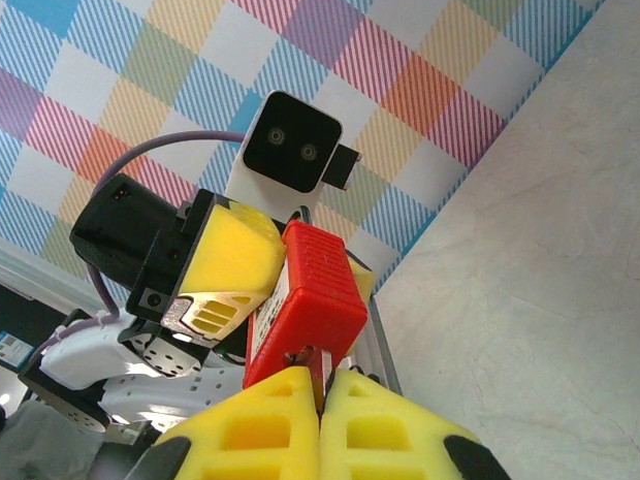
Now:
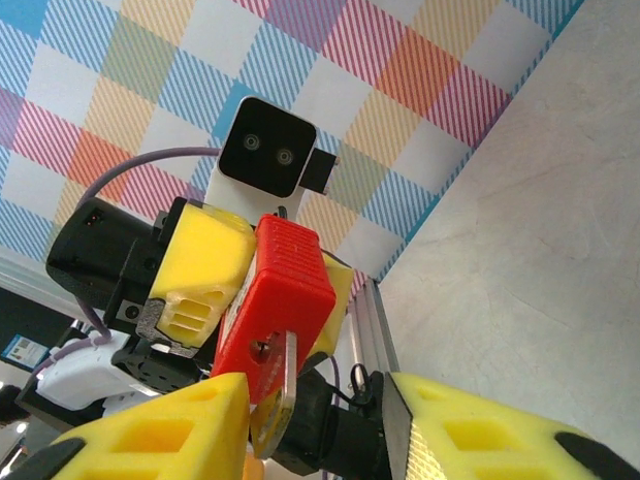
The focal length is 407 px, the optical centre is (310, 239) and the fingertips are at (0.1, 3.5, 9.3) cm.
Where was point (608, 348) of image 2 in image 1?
[602, 332]
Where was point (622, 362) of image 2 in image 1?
[617, 344]
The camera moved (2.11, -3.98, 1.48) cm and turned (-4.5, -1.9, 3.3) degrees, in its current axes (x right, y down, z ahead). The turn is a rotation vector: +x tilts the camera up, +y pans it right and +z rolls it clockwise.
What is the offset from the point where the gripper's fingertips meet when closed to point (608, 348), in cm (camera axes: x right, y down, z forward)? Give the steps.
Match in image 1: (602, 332)
Lens distortion: small
Without the rotation = (602, 332) rotated by (4.5, 1.9, -3.3) degrees = (623, 283)
Disparity in y = 283 - 348 = -65 px
Pixels from centre = 283 - 239 = 44 px
Depth = (focal length * move down - pixels from centre * move ahead) / disparity = (407 * (-3.98) - 44 * 1.48) / (-65) = (-1619.86 - 65.12) / (-65) = -1684.98 / (-65) = 25.9 cm
Right of the camera: about 19.2 cm
Down from the camera: about 7.0 cm
Offset = (right, down, depth) - fingertips = (19.2, 7.0, 25.9) - (0.1, 3.5, 9.3) = (19.1, 3.5, 16.6) cm
Would closing now pinch that exact spot? no
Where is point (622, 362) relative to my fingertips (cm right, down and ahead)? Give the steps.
Match in image 1: (617, 344)
Lens distortion: small
Without the rotation = (617, 344) rotated by (4.5, 1.9, -3.3) degrees = (638, 295)
Disparity in y = 295 - 362 = -67 px
Pixels from centre = 295 - 239 = 56 px
Depth = (focal length * move down - pixels from centre * move ahead) / disparity = (407 * (-3.98) - 56 * 1.48) / (-67) = (-1619.86 - 82.88) / (-67) = -1702.74 / (-67) = 25.4 cm
Right of the camera: about 19.8 cm
Down from the camera: about 7.8 cm
Offset = (right, down, depth) - fingertips = (19.8, 7.8, 25.4) - (0.1, 3.5, 9.3) = (19.7, 4.3, 16.1) cm
Would closing now pinch that exact spot? no
